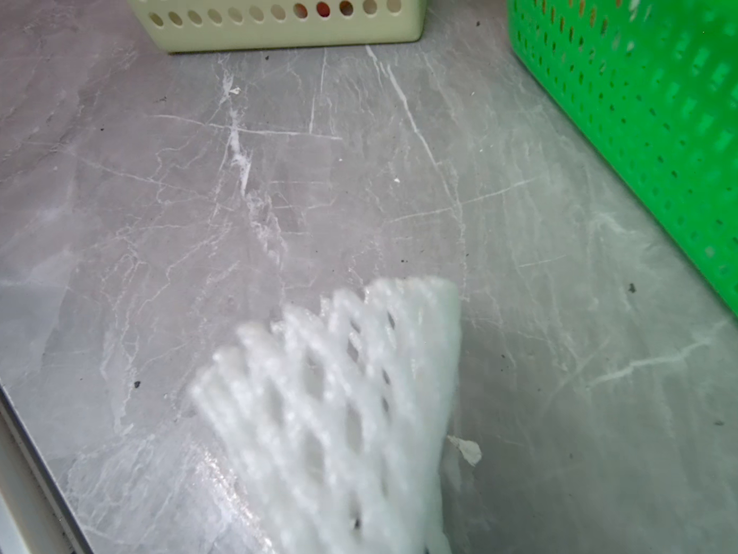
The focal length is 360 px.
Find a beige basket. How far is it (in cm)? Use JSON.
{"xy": [187, 25], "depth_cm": 23.6}
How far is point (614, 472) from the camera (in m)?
0.126
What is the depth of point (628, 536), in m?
0.118
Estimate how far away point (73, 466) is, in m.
0.154
